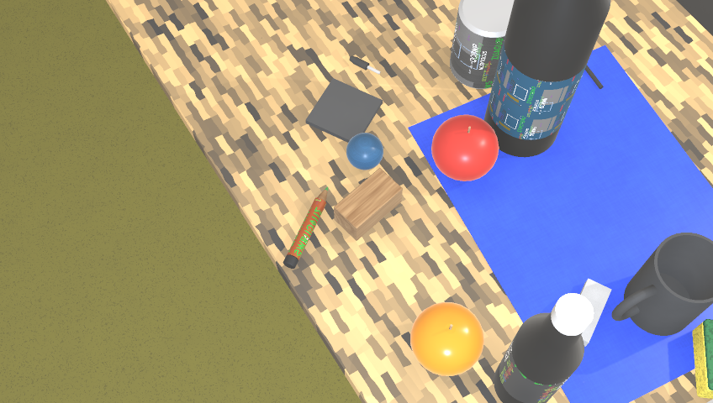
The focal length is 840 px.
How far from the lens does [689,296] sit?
90.1cm

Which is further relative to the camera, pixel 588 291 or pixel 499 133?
pixel 499 133

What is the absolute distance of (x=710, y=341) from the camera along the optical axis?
845 mm

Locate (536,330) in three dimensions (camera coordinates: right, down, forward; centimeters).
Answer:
(15.3, 11.0, 71.5)

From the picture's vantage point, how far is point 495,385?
2.809 ft

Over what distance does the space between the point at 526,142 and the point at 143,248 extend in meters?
1.030

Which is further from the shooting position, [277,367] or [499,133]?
[277,367]

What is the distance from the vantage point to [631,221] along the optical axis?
945mm

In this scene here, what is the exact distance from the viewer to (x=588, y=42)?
795 mm

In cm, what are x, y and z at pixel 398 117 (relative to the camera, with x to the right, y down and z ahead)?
(5.1, -10.0, 100.7)

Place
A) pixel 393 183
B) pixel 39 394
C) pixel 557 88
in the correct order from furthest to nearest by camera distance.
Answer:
pixel 39 394 > pixel 393 183 > pixel 557 88

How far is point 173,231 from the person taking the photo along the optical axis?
1.762 meters

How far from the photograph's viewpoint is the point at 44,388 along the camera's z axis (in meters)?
1.616

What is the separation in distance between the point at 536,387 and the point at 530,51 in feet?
1.043

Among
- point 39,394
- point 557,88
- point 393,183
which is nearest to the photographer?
point 557,88

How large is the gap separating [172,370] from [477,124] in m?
0.955

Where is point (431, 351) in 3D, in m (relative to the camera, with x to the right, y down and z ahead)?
(0.074, 0.147, 0.821)

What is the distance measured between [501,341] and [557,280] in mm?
95

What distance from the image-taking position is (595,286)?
0.895 metres

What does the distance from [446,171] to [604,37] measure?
0.991 feet

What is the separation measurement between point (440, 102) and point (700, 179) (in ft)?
1.030

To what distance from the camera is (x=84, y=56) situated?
1.959 metres
